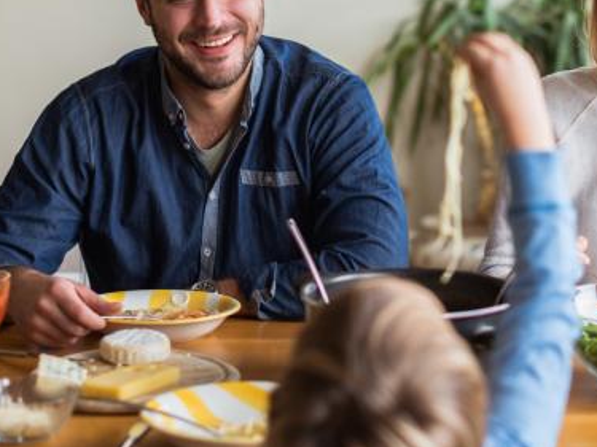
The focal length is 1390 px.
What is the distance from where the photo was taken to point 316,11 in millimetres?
5419

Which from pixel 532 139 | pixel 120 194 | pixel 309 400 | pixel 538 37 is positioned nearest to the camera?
pixel 309 400

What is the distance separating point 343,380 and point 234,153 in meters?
1.49

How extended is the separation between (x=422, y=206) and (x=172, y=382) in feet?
13.0

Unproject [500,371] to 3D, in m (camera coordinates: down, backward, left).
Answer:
(0.13, -1.23, -0.18)

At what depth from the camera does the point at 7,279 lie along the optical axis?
1.81 meters

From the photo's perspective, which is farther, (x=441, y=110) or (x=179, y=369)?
(x=441, y=110)

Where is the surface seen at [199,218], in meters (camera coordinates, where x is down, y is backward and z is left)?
(-0.01, -2.47, 0.17)

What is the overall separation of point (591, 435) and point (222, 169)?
1.08m

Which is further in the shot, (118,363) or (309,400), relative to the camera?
(118,363)

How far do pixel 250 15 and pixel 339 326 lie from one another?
4.95 ft

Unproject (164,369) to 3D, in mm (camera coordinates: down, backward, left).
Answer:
(179, -1716, 163)

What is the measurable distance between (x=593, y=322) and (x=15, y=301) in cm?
81

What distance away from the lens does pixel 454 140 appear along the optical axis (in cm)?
119

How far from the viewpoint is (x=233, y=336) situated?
6.56ft

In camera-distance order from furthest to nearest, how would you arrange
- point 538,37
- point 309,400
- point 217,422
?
point 538,37 > point 217,422 > point 309,400

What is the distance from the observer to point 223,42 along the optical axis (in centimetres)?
242

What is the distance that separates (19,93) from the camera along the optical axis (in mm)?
5565

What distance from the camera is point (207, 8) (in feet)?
7.93

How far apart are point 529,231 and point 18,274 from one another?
100cm

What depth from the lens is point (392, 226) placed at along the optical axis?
2.41 m

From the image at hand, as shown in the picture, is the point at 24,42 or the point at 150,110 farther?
the point at 24,42

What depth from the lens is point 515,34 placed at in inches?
204
